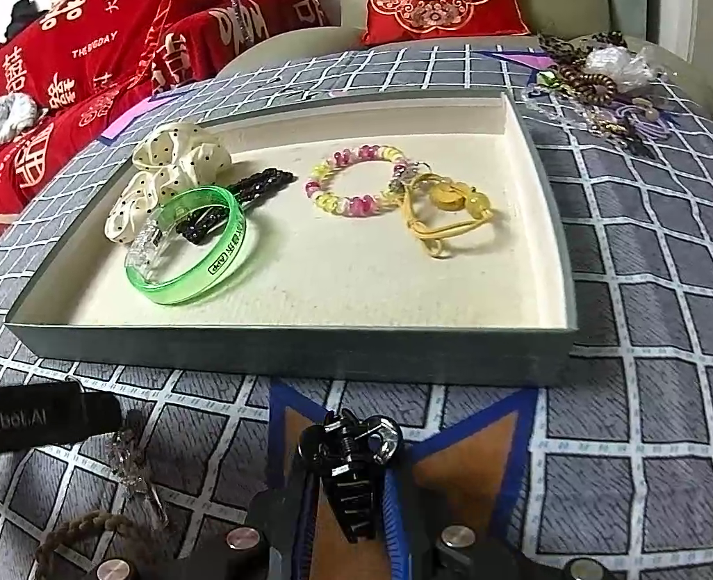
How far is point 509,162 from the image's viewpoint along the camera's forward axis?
10.06 inches

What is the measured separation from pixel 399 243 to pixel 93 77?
6.345 ft

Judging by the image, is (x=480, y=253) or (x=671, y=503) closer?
(x=671, y=503)

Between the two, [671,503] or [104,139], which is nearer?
[671,503]

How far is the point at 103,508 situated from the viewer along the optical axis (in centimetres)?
14.0

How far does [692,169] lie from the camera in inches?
9.44

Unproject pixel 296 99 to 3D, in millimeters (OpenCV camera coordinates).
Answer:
(-59, -194, 401)

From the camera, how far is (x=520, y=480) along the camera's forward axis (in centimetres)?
12.6

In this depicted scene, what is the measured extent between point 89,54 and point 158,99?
142.8 centimetres

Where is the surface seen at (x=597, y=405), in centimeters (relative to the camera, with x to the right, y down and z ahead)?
(9.1, 4.1, 13.9)

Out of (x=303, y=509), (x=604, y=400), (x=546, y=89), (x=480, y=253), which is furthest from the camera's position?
(x=546, y=89)

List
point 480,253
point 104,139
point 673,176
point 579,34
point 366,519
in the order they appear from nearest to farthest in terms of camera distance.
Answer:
point 366,519
point 480,253
point 673,176
point 104,139
point 579,34

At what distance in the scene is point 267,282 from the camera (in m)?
0.21

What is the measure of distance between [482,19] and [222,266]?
3.160 feet

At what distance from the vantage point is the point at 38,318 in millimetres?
216

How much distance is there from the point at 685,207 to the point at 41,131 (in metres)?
1.81

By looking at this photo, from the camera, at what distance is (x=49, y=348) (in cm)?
19.9

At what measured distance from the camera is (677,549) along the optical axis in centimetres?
9.4

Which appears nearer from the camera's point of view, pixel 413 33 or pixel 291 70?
pixel 291 70

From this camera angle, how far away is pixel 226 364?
17.1cm

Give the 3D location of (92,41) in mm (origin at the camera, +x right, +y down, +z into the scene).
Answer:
(-1120, -1142, 1377)

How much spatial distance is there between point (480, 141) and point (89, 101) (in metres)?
1.46

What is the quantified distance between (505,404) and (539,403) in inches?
0.53
